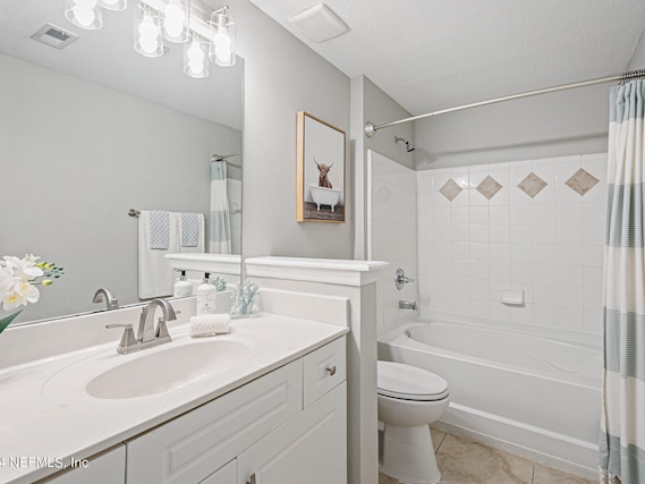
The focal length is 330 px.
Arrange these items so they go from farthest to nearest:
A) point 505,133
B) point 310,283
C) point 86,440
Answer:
point 505,133
point 310,283
point 86,440

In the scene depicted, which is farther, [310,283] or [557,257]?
[557,257]

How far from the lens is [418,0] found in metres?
1.58

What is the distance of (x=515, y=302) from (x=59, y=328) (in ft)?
9.32

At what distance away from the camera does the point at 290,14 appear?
1.69 metres

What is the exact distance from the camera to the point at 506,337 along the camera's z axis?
2.51 metres

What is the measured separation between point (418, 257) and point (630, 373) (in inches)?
68.7

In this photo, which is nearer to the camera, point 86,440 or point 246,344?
point 86,440

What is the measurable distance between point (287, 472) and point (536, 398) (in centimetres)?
151

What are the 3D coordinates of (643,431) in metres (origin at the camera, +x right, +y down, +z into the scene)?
(1.39, 0.82, 1.40)

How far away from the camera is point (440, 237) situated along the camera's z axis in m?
2.96

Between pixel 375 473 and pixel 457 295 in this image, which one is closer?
pixel 375 473

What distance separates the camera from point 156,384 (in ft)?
3.32

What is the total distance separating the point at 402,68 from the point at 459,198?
4.02 feet

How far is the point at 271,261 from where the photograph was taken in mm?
1460

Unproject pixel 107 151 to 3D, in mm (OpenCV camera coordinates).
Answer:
(-701, -295, 1079)

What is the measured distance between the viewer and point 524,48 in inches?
77.0

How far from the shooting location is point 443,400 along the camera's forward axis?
158 centimetres

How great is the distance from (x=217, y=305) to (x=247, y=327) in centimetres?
23

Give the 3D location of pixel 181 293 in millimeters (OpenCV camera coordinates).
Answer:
(-556, 203, 1308)

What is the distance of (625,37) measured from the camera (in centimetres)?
183

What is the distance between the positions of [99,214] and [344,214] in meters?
1.46

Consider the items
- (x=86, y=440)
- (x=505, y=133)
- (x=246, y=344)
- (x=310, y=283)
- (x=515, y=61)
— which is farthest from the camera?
(x=505, y=133)
